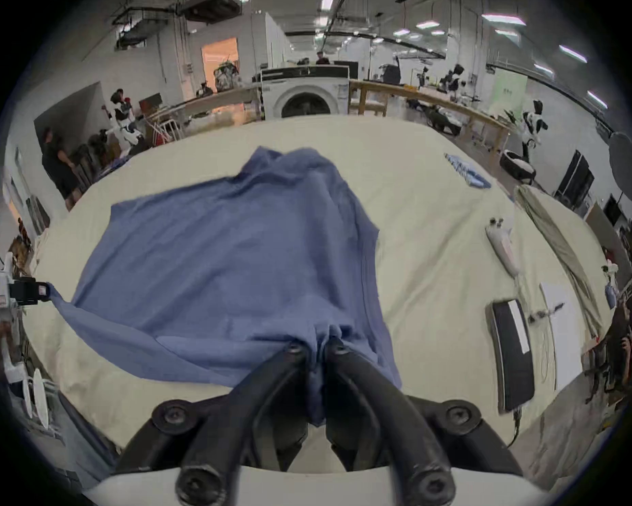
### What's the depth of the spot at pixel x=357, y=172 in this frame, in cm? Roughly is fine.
40

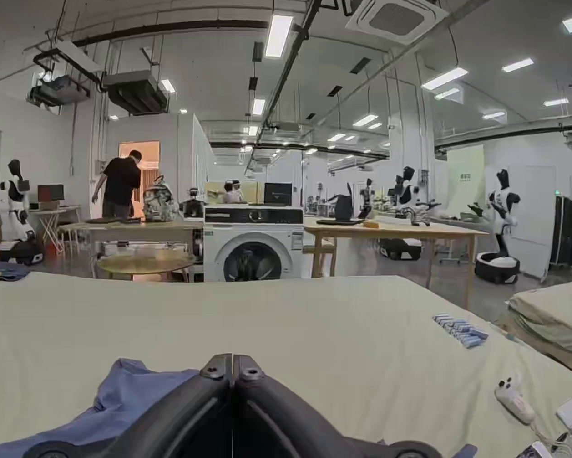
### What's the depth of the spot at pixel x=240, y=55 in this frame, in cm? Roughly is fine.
660

